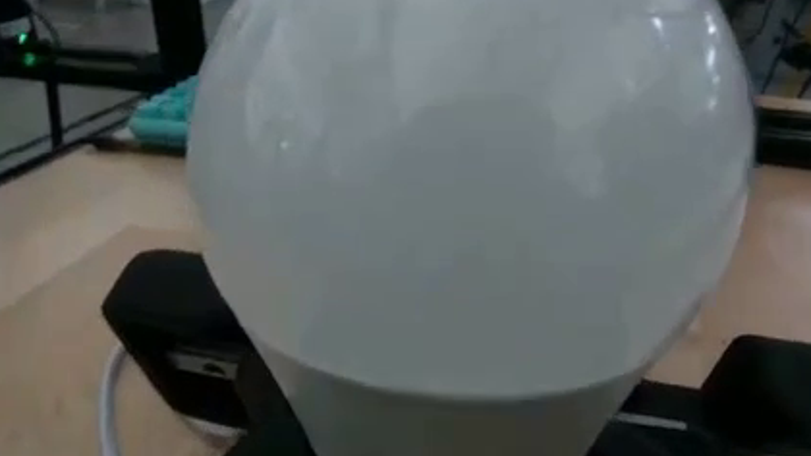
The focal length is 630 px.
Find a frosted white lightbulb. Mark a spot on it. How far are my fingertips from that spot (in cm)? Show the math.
Where the fingertips would meet: at (426, 410), depth ≈ 10.9 cm
Frosted white lightbulb: at (470, 138), depth ≈ 5.1 cm
Forward = object depth - fingertip depth = 5.1 - 10.9 = -5.8 cm
Right of the fingertips ≈ -0.2 cm
Down from the fingertips ≈ -3.2 cm
Distance = sqrt(forward^2 + right^2 + down^2) = sqrt((-5.8)^2 + (-0.2)^2 + (-3.2)^2) = 6.6 cm
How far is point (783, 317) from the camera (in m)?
0.282
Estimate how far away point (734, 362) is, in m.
0.123
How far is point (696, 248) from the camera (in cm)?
5.4
